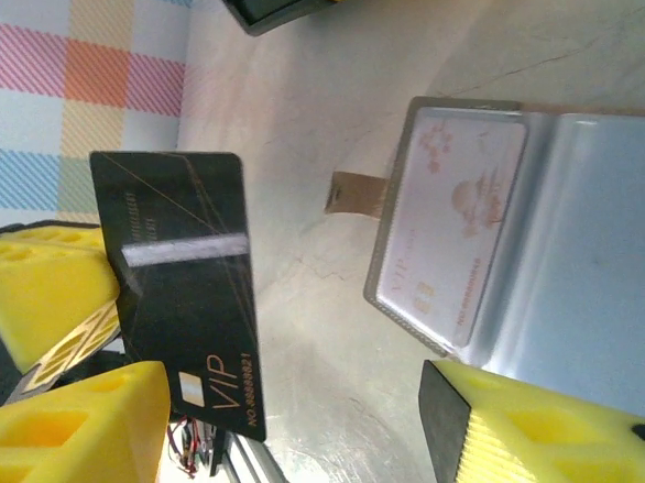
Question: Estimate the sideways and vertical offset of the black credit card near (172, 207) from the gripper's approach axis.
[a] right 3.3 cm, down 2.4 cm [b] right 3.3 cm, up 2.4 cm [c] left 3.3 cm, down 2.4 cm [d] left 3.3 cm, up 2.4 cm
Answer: d

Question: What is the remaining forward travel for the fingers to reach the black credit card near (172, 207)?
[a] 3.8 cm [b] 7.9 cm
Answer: a

